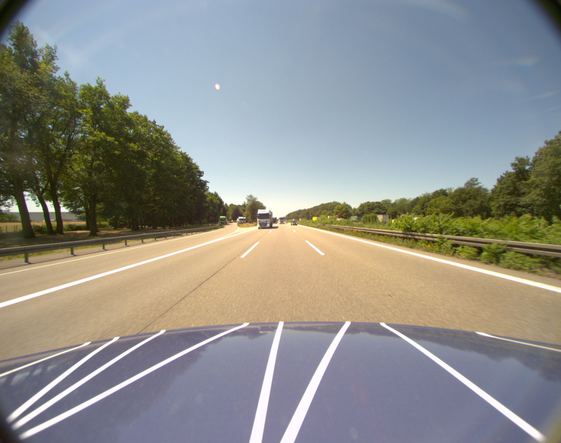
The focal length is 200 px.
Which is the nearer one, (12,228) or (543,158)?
(12,228)

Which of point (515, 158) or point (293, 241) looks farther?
point (515, 158)

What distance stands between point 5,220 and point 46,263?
120ft

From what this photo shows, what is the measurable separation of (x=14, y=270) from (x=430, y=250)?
17374 millimetres

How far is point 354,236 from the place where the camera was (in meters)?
17.9

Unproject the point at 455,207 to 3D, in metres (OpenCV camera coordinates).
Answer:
(54.48, -4.99, 61.92)

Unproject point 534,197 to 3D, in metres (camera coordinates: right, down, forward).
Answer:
(46.92, -4.86, 36.53)

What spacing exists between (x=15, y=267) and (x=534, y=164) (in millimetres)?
68203

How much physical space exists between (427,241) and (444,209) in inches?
2728

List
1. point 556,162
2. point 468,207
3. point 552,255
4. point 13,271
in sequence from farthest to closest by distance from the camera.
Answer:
point 468,207 → point 556,162 → point 13,271 → point 552,255

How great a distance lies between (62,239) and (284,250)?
29085 millimetres

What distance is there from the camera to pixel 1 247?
16.5m

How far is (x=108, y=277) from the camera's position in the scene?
260 inches

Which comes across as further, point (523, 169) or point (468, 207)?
point (468, 207)

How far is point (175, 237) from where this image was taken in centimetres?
2436

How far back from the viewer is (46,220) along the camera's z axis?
29.7 metres

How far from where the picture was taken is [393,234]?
482 inches

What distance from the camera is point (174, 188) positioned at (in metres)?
38.4

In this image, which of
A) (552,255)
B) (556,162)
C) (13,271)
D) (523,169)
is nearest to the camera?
(552,255)

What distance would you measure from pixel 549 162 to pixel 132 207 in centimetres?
6571

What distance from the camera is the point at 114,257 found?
10.4m

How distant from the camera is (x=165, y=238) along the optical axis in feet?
76.7

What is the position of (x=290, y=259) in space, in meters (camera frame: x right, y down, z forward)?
(0.41, 1.53, 8.53)
